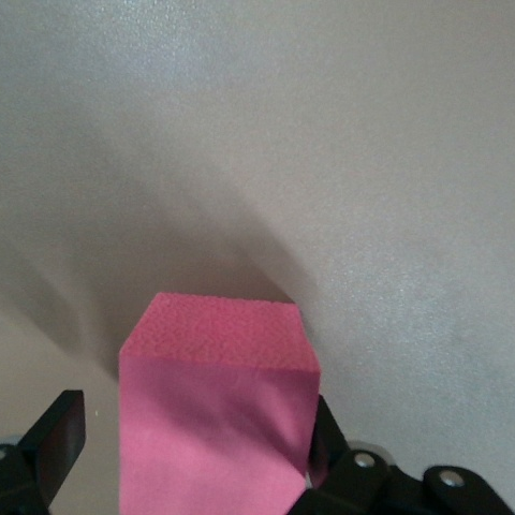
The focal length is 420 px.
Prompt: How far should the hand move laterally to line up with the red block near [216, 424]?
Response: 1.0 cm to the right

Prompt: In this picture, how far from the camera is the red block near [216, 424]?
Response: 12.4 cm

